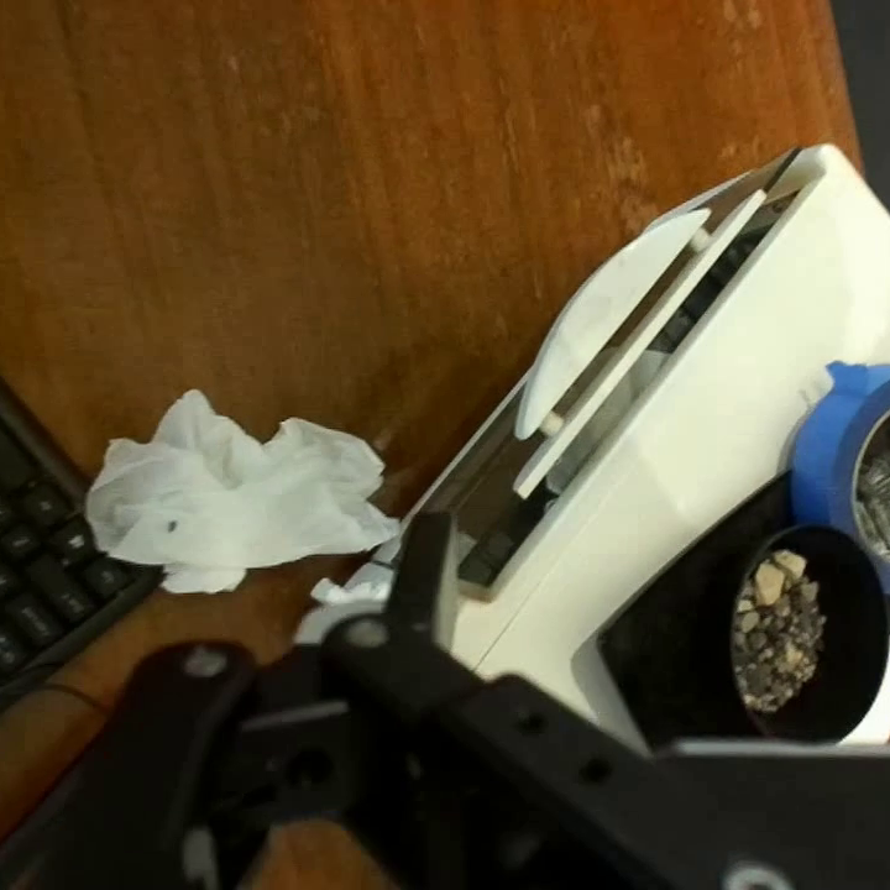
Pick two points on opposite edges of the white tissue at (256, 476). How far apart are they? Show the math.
Physical size ≈ 15.2 cm
Edge pixels: (91, 525), (366, 444)
Apparent size = √((366 - 91)² + (525 - 444)²) = 287 px
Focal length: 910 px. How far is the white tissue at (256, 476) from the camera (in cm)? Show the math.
Depth = focal length × physical size / apparent size = 910 × 15.2 / 287 = 48.2 cm
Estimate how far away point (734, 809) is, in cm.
7.9
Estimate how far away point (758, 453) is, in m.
0.426
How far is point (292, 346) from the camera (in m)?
0.539
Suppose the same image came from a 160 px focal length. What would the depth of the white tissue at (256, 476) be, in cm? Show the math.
Depth = focal length × physical size / apparent size = 160 × 15.2 / 287 = 8.5 cm
